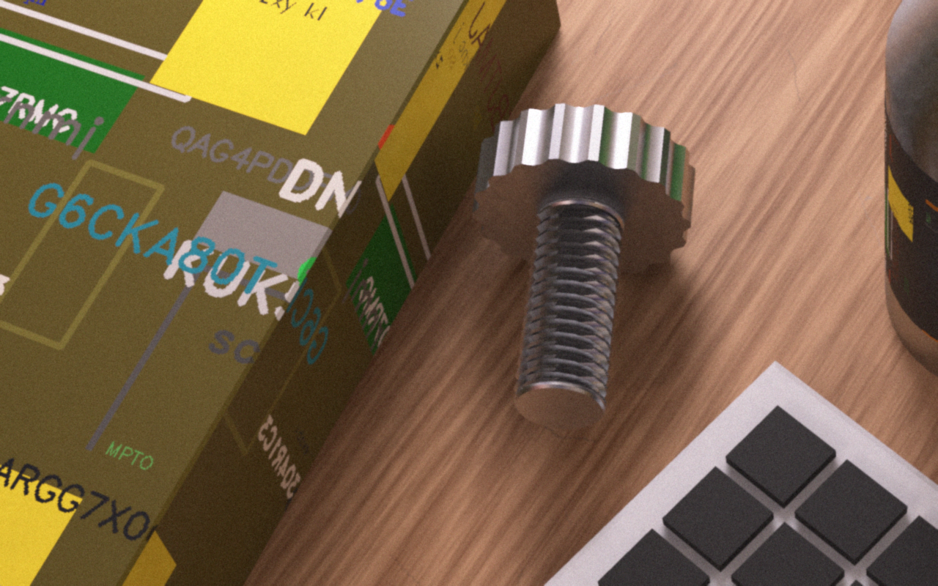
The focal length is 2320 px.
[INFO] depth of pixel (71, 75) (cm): 51
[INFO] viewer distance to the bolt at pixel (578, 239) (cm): 49
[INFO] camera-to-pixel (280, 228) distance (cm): 48
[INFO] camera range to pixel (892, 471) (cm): 48
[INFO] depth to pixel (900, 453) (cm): 49
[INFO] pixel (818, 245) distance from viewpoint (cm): 52
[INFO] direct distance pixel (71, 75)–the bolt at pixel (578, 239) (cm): 12
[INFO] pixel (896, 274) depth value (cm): 49
